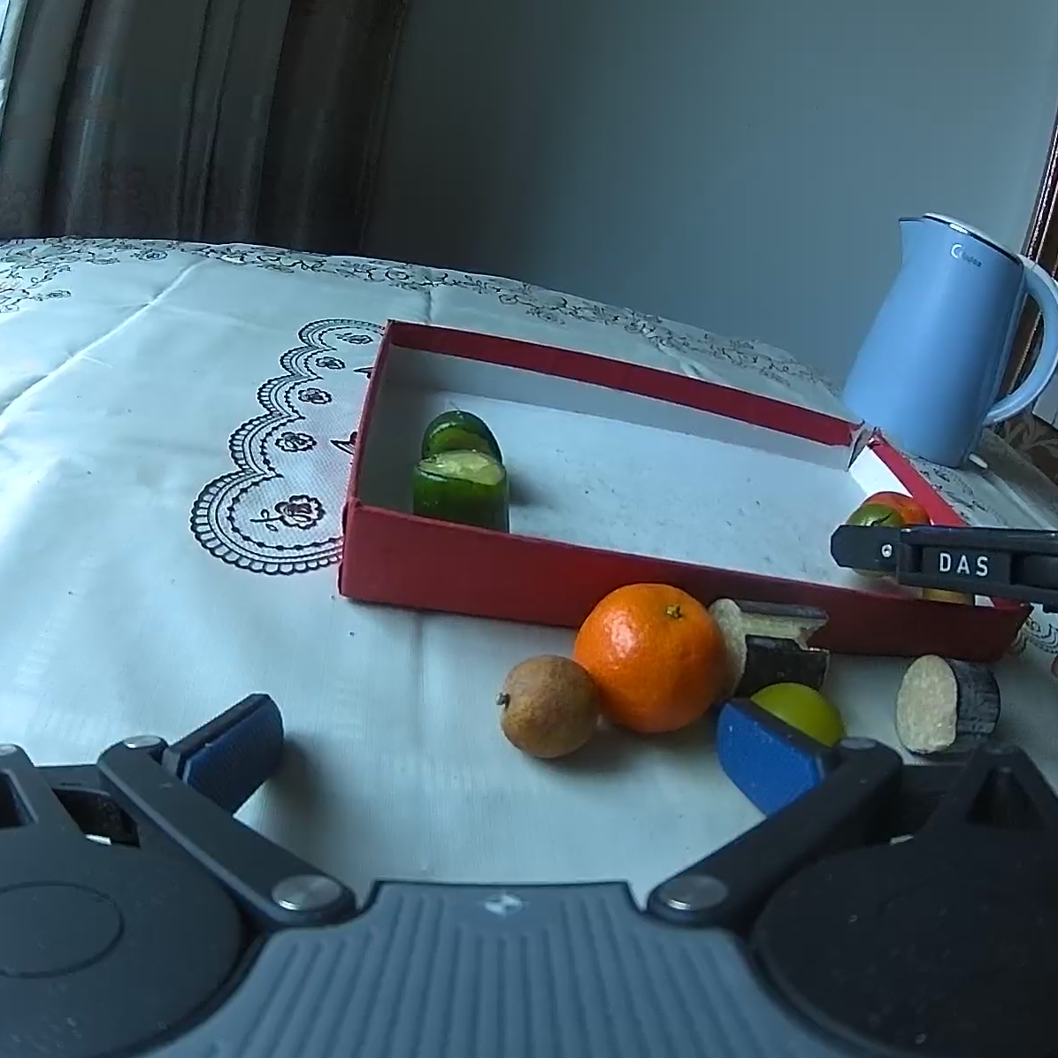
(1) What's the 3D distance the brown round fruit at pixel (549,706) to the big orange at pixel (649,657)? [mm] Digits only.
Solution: 30
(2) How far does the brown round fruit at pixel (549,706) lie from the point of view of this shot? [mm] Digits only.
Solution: 156
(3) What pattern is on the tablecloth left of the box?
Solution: It has a dark scalloped, lace-like pattern with flowers.
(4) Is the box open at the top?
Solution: Yes, it's open.
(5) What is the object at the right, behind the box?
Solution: It is a light blue electric kettle.
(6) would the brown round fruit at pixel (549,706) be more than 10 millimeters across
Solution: Yep
